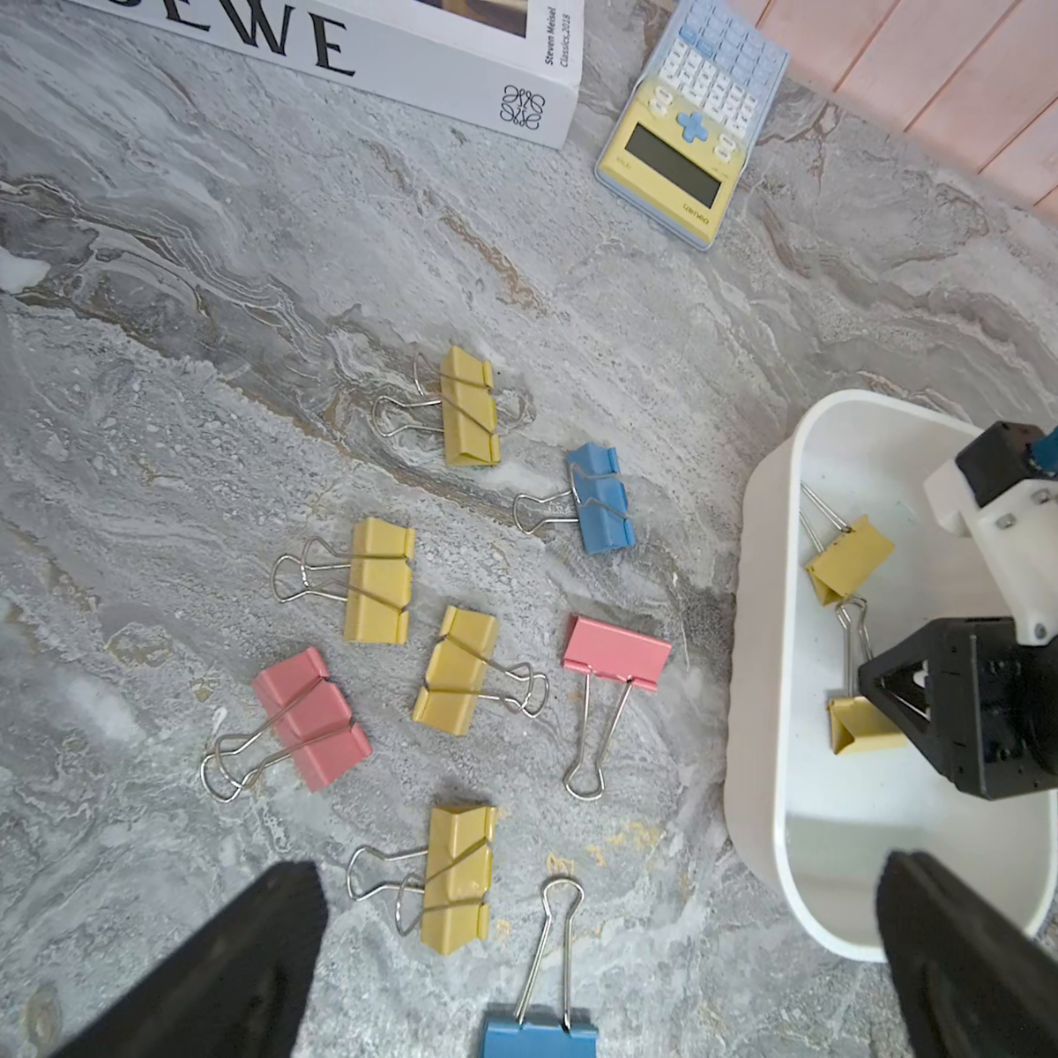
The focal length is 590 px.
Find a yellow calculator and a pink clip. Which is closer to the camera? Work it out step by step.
Yellow calculator: pixel (695, 115), depth ≈ 35.6 cm
Pink clip: pixel (607, 651), depth ≈ 28.8 cm
Depths: 28.8 < 35.6
Closer to the camera: pink clip
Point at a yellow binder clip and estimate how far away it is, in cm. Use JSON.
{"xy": [841, 563], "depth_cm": 33.4}
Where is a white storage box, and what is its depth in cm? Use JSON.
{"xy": [818, 809], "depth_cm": 31.8}
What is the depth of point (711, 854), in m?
0.300
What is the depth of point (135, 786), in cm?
23.1
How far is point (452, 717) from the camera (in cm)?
25.5
